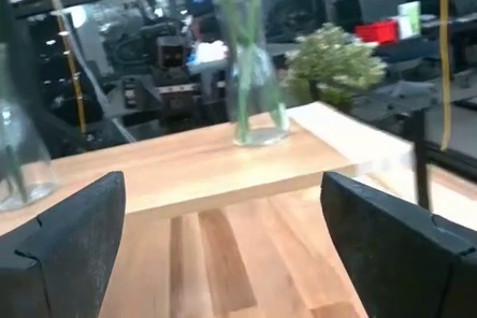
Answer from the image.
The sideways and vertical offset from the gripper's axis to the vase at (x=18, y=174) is 17.0 cm left and 9.4 cm down.
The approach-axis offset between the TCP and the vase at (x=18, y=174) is 17.8 cm.
